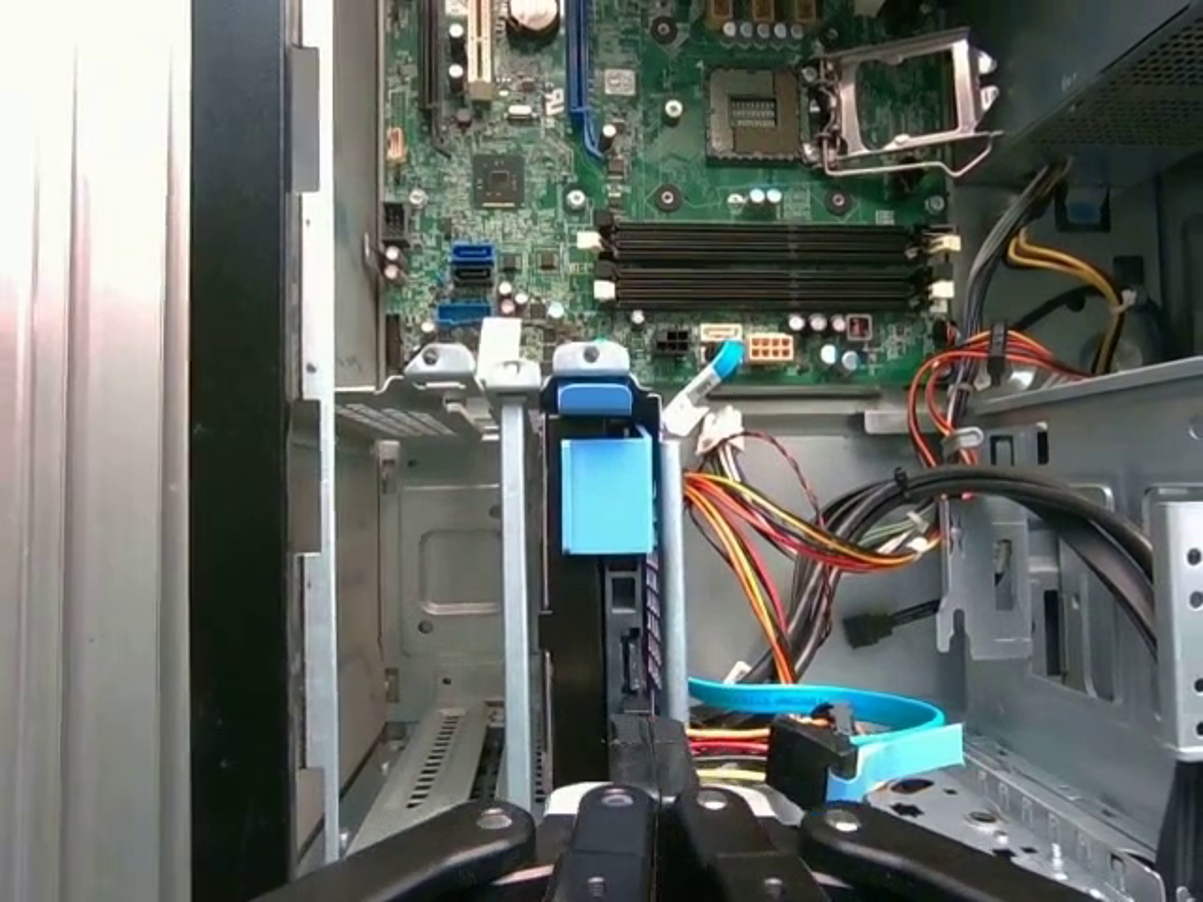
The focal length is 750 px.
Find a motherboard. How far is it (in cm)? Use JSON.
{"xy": [604, 173], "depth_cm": 31.8}
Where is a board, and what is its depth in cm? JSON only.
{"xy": [641, 70], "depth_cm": 32.2}
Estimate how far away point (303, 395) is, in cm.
15.7
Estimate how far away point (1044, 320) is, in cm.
33.9
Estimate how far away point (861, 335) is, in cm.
31.7
